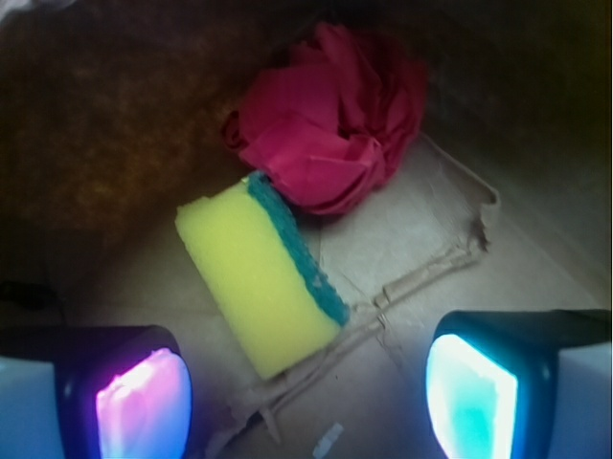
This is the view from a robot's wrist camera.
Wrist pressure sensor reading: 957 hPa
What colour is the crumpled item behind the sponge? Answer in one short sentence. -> The crumpled item is a dark pinkish red.
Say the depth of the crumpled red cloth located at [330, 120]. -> 7.9 centimetres
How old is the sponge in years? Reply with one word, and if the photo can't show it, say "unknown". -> Unknown
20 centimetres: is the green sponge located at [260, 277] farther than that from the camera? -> nope
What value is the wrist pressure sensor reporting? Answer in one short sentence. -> The wrist pressure sensor reads 957 hPa.
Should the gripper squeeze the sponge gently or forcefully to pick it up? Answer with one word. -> Gently
